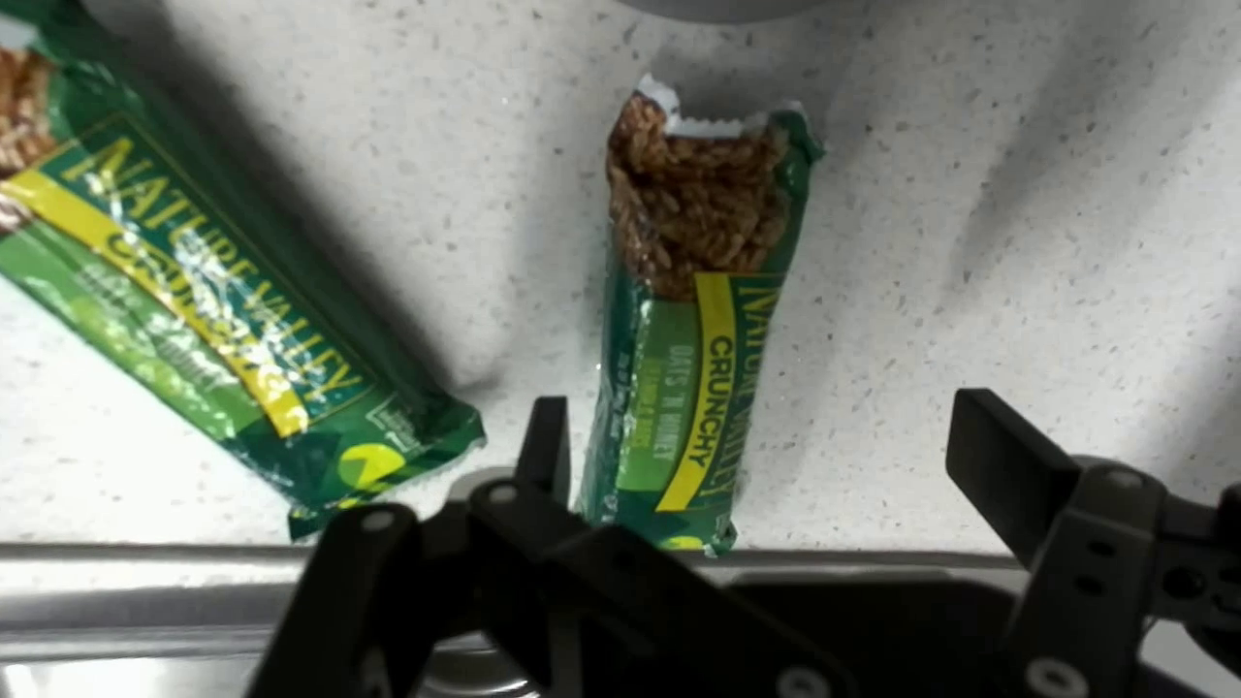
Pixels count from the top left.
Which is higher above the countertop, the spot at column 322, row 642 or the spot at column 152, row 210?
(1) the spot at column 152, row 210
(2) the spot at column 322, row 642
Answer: (2)
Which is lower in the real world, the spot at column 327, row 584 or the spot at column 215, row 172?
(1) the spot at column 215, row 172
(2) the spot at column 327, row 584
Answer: (1)
